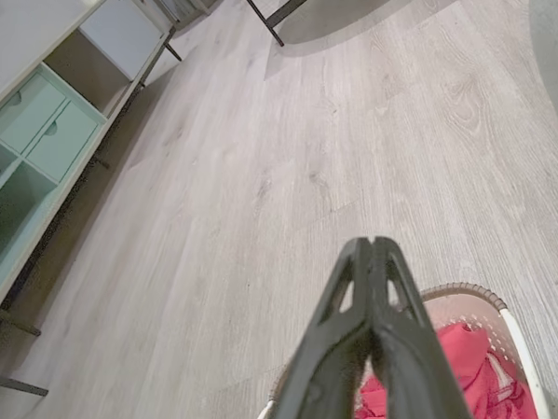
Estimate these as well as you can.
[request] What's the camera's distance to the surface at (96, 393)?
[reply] 1137 mm
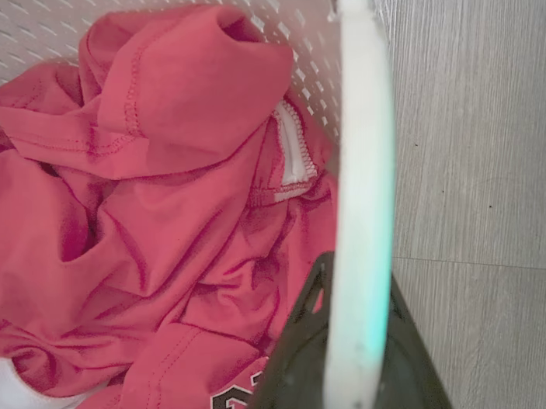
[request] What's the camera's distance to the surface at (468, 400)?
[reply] 364 mm
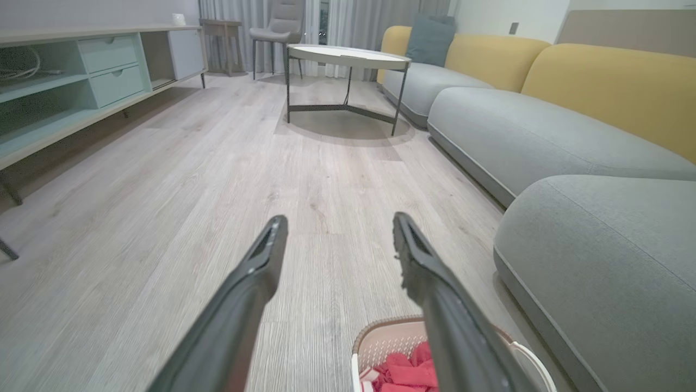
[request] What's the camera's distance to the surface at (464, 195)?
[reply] 1187 mm
